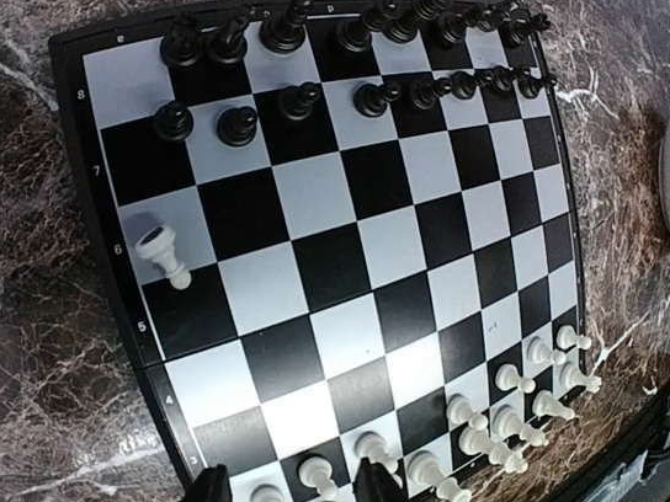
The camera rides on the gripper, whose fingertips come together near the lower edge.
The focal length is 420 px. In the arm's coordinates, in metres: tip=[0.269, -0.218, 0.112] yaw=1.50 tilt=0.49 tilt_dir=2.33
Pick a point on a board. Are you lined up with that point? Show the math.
Board: at (331, 258)
Spot straight below the gripper: (224, 378)
Error right in the picture ≈ 0.049 m
Error up in the picture ≈ 0.049 m
Picture right, in the arm's axes = (cos(yaw), sin(yaw)) = (cos(1.50), sin(1.50)) = (0.071, 0.997)
Picture up, in the arm's axes = (-sin(yaw), cos(yaw)) = (-0.997, 0.071)
Move = error right × picture right + error up × picture up = 0.049 × (0.071, 0.997) + 0.049 × (-0.997, 0.071) = (-0.045, 0.052) m
Goal = tip + move = (0.269, -0.218) + (-0.045, 0.052) = (0.224, -0.166) m
Length of the move = √((-0.045)² + 0.052²) = 0.069 m
Lined up (within 0.02 m)? 0.069 ≥ 0.02, so no
